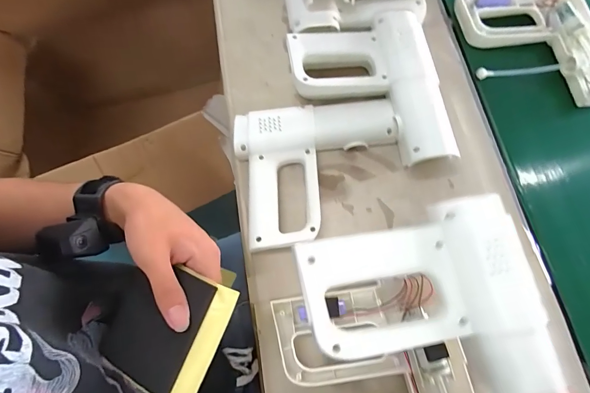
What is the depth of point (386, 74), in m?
0.41
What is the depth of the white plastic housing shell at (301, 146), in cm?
43.2
